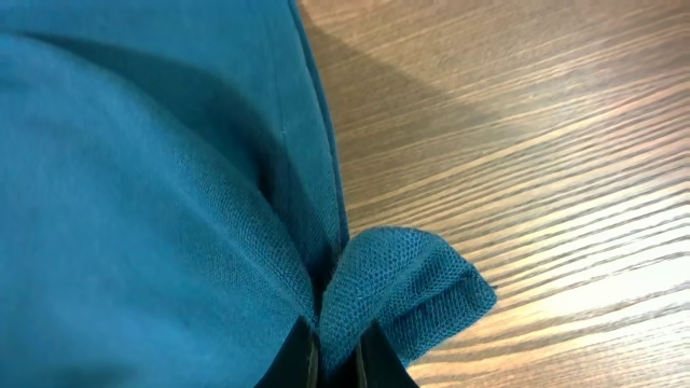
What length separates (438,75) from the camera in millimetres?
232

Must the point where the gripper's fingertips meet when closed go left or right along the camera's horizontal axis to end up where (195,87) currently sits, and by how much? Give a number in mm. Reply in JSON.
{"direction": "left", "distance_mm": 105}

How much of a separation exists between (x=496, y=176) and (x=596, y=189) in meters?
0.065

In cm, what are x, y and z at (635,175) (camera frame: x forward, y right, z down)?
(22.4, 19.0, -1.2)

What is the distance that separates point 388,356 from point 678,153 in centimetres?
26.4

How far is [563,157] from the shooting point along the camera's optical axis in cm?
22.8

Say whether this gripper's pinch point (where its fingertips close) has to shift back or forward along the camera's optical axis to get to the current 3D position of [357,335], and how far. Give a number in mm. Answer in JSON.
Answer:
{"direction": "back", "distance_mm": 17}

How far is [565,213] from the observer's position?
232mm

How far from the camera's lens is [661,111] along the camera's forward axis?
0.219 m

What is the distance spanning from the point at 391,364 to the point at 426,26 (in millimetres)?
223

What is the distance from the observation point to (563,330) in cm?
24.0

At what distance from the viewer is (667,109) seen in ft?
0.715

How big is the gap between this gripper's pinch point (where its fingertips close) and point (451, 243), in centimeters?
16.5

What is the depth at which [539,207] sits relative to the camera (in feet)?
0.765

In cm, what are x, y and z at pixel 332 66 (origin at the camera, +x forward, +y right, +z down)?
(23.9, -0.6, -8.7)

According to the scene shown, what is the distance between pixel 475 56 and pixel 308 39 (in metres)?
0.112

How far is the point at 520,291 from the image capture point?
0.789ft

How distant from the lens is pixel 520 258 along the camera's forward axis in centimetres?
23.8

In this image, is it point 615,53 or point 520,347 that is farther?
point 520,347

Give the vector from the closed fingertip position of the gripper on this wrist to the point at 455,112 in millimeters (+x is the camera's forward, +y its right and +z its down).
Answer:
(138, 76, -89)

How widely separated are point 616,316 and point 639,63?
166mm

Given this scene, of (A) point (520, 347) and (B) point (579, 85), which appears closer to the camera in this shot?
(B) point (579, 85)

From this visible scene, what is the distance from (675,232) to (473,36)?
18.3cm

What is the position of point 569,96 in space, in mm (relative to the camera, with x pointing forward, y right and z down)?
(224, 147, -62)
